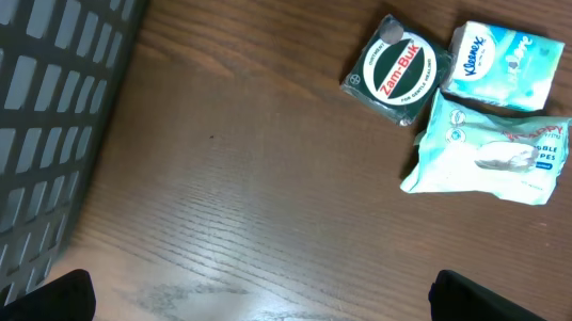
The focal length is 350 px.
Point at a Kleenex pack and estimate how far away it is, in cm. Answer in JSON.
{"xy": [506, 62], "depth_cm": 25.7}
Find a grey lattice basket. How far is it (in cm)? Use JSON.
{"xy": [25, 36], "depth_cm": 15.4}
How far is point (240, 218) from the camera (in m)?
0.309
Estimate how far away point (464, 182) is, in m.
0.270
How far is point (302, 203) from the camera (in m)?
0.305
